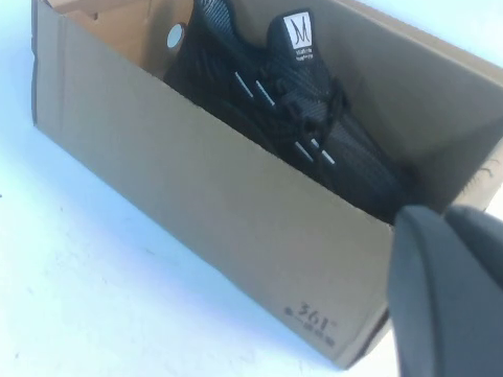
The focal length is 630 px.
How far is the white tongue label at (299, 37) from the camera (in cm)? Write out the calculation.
Actual size ≈ 3.7 cm
Endpoints: (295, 13), (304, 58)
Size in the image = sqrt((304 - 295)^2 + (58 - 13)^2) = 46 px
Distance = focal length * actual size / size in the image = 630 * 3.7 / 46 = 50.7 cm
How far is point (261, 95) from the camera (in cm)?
50.8
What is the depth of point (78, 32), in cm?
43.0
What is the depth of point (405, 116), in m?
0.541
